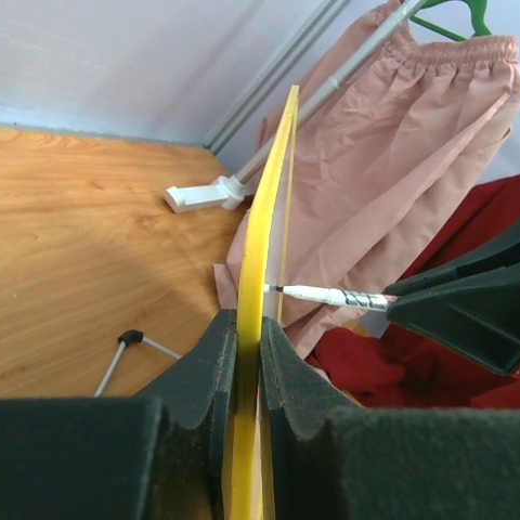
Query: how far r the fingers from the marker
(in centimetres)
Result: The marker is 14.0cm away.
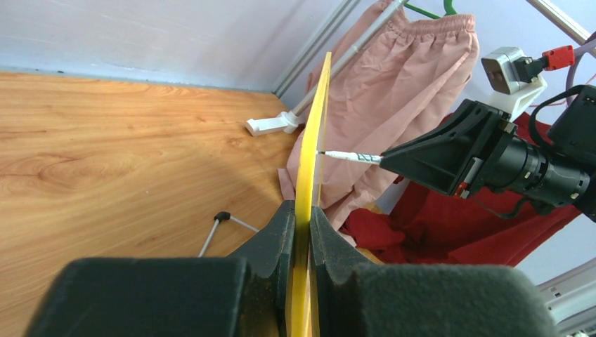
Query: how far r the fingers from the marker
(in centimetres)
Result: The marker is 21.0cm away.
